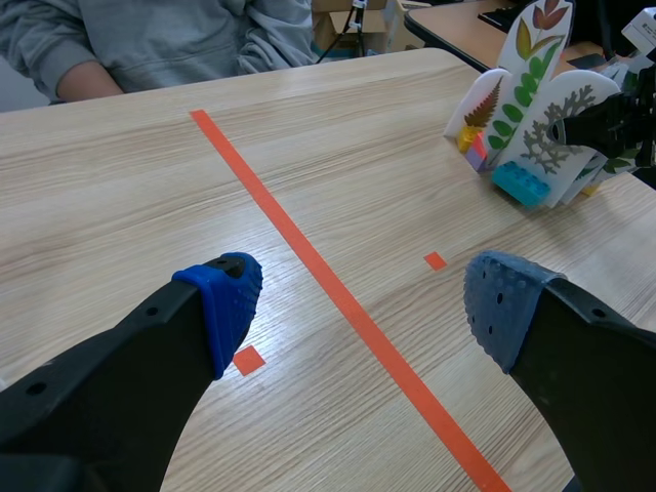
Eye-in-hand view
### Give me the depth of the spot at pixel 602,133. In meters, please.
0.392 meters

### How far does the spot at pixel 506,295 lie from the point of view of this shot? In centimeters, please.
10.6 centimeters

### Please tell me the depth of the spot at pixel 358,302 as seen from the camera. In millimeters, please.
372 millimeters

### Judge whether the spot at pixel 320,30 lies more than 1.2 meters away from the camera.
Yes

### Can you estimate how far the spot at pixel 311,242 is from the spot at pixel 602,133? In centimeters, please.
30.7 centimeters

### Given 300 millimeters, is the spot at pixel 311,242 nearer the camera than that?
No

